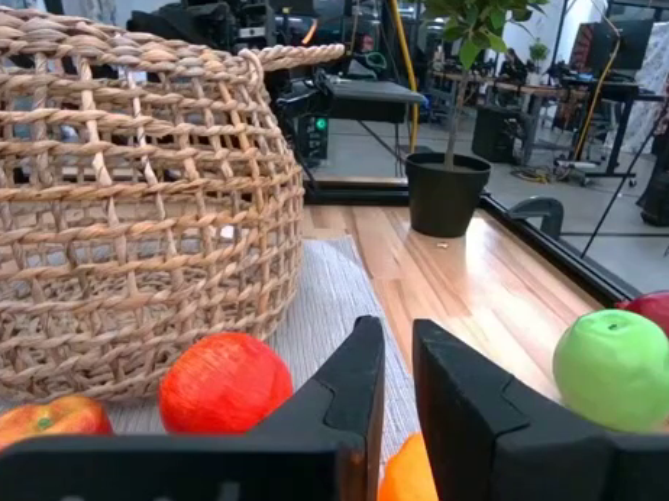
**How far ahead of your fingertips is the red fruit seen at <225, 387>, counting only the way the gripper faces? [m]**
Approx. 0.105 m

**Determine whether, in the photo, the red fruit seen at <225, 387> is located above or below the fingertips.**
Below

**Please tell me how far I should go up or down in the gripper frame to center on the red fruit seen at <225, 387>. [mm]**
91 mm down

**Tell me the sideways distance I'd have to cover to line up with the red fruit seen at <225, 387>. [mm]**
80 mm to the left

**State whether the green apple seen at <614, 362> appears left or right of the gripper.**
Right

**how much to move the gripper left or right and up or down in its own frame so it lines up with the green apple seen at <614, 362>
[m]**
0.155 m to the right / 0.116 m down

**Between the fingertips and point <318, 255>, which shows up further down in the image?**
The fingertips

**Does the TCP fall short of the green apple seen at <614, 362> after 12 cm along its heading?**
Yep

